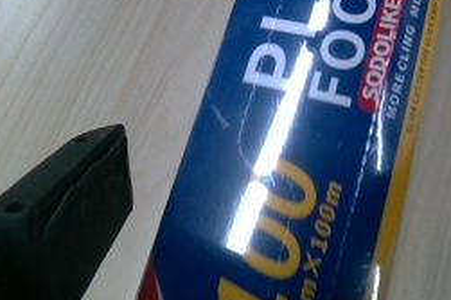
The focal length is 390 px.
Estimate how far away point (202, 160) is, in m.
0.089
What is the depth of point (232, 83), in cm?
9.2
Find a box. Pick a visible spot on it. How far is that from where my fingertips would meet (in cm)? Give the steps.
Where the fingertips would meet: at (292, 142), depth ~ 11.4 cm
Box: at (300, 126), depth ~ 8.5 cm
Forward = object depth - fingertip depth = 8.5 - 11.4 = -2.9 cm
Right of the fingertips ~ 0.0 cm
Down from the fingertips ~ -0.5 cm
Straight-line distance = sqrt(forward**2 + right**2 + down**2) = sqrt((-2.9)**2 + 0.0**2 + (-0.5)**2) = 2.9 cm
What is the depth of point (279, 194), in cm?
8.3
